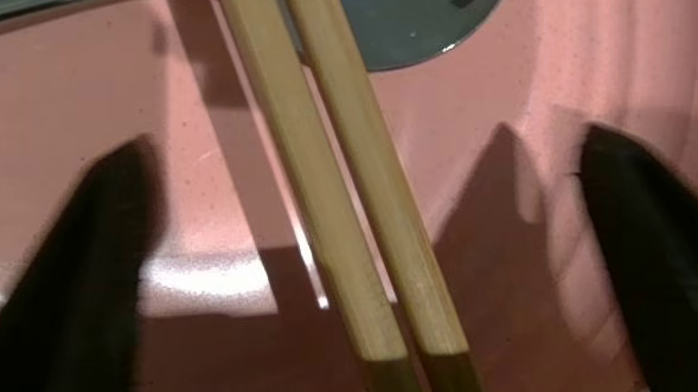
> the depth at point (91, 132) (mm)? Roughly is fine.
approximately 131 mm
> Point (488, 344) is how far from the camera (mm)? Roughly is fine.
approximately 137 mm
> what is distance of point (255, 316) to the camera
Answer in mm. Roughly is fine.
approximately 136 mm
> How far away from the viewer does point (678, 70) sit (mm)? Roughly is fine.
approximately 141 mm
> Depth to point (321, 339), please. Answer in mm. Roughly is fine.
approximately 138 mm
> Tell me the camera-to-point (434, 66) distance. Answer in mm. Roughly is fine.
approximately 144 mm
